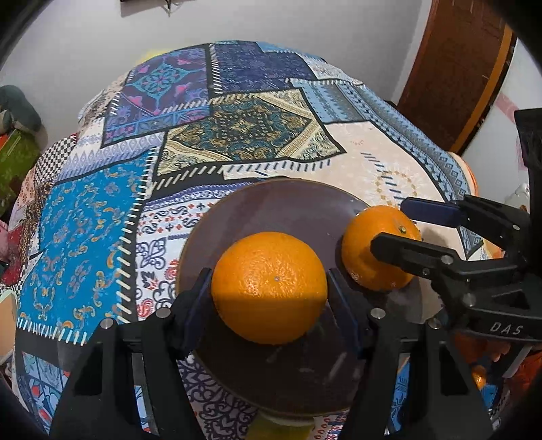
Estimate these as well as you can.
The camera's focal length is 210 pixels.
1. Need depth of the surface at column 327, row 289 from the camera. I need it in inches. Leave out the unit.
4.1
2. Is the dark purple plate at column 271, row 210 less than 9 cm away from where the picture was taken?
No
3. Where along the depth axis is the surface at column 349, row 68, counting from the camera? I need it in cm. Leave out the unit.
127.4
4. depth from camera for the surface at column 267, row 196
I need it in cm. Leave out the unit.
18.5
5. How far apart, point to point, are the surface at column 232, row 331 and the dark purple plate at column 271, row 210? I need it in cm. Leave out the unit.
10.5
